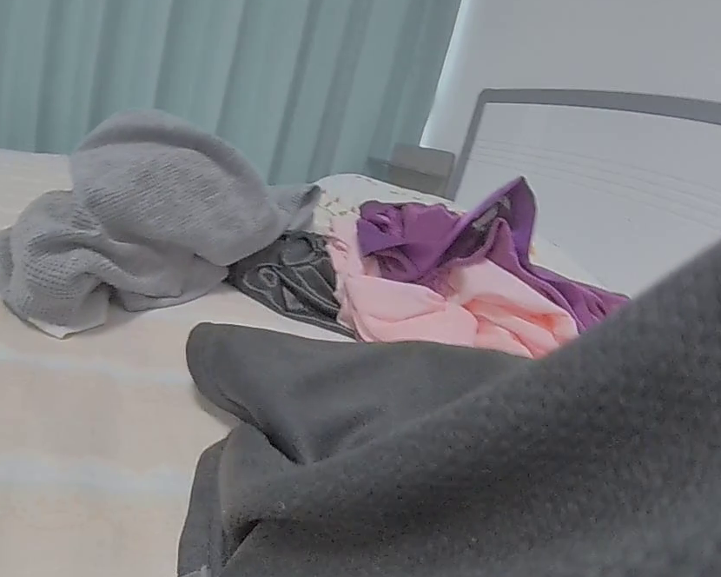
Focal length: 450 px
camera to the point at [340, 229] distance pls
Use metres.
It's roughly 0.40 meters from the lens.

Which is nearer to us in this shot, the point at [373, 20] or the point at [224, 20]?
The point at [224, 20] is closest.

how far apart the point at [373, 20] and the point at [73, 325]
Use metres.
It's about 1.57 meters.

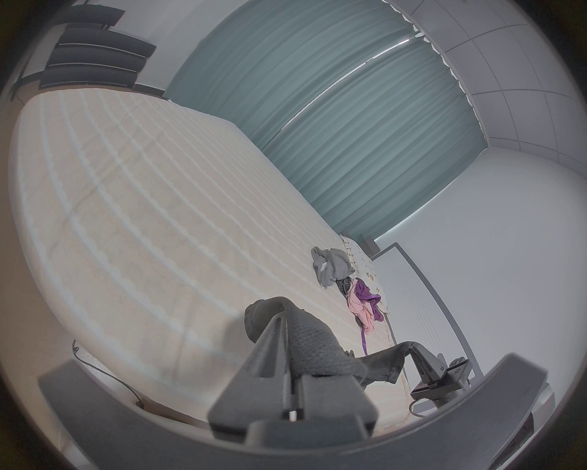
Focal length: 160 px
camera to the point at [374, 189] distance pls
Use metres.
It's roughly 1.61 meters from the lens.

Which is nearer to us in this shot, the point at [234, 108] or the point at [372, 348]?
The point at [372, 348] is closest.

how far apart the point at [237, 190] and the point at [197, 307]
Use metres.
It's about 0.43 meters.

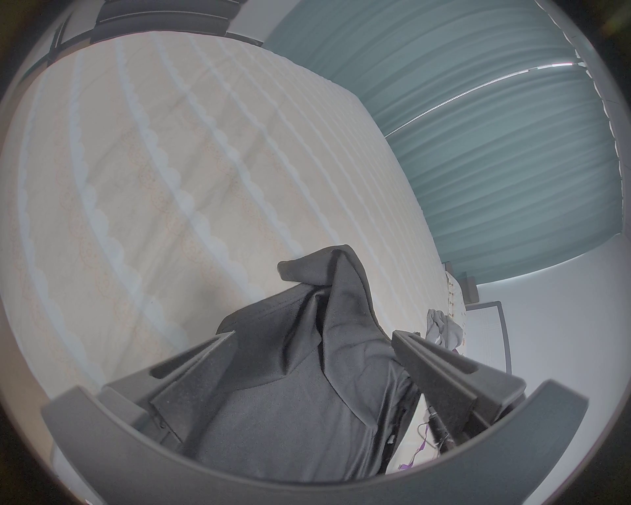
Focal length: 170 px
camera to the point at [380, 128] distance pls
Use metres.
It's roughly 1.13 meters from the lens.

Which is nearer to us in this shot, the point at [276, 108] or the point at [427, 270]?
The point at [276, 108] is closest.

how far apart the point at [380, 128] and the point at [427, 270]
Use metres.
It's about 1.16 meters.

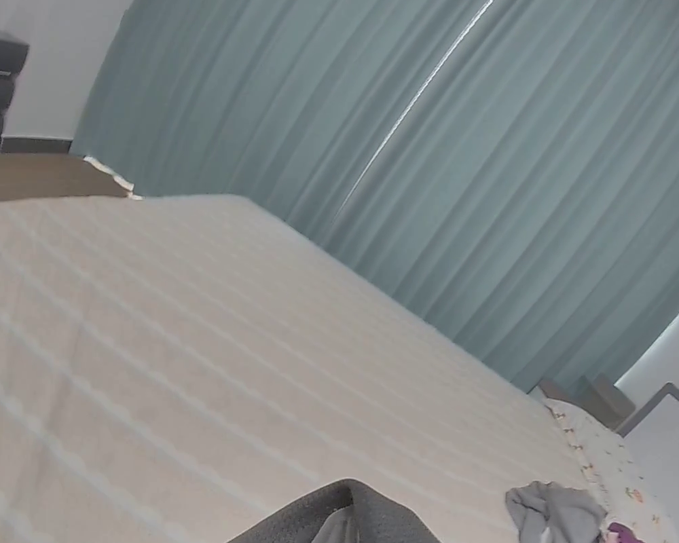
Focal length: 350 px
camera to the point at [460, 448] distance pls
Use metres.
It's roughly 0.62 meters from the lens.

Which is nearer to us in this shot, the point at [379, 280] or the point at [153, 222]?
The point at [153, 222] is closest.

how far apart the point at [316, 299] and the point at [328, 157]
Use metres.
It's about 0.89 meters.

